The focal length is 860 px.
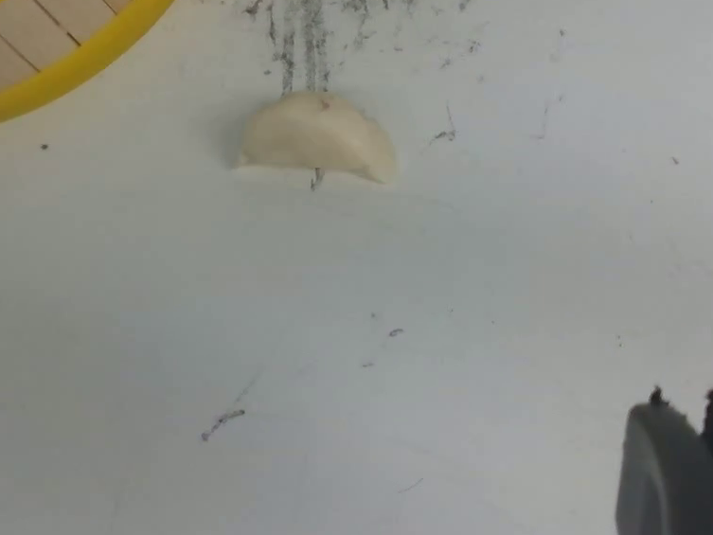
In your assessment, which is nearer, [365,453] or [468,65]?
[365,453]

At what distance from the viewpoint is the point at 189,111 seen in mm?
325

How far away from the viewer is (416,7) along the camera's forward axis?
0.312 m

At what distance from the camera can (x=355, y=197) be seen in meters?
0.292

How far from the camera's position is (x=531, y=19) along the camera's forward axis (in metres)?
0.297

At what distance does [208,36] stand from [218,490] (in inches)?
6.82

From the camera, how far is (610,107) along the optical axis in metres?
0.278

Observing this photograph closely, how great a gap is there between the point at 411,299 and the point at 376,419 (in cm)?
4.0

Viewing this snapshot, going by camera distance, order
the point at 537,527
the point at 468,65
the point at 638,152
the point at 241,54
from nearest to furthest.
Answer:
the point at 537,527
the point at 638,152
the point at 468,65
the point at 241,54

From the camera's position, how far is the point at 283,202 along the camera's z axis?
300mm

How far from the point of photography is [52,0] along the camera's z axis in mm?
308

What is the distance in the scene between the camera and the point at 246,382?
0.280 m

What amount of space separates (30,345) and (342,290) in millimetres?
117

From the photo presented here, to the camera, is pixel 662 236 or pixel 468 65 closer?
pixel 662 236

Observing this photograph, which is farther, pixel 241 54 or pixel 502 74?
pixel 241 54

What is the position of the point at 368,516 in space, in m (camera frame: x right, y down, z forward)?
(0.004, 0.073, 0.254)

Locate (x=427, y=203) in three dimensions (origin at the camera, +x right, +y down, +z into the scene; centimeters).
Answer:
(2.4, -2.1, 28.4)

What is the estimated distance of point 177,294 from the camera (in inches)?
11.75

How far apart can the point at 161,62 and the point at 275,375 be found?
0.139 metres

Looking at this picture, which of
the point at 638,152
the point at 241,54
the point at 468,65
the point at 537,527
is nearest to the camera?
the point at 537,527

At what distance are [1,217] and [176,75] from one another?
8.7 centimetres

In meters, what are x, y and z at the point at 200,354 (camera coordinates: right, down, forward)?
(-0.052, 0.029, 0.288)

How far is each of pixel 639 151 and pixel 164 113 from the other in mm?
174
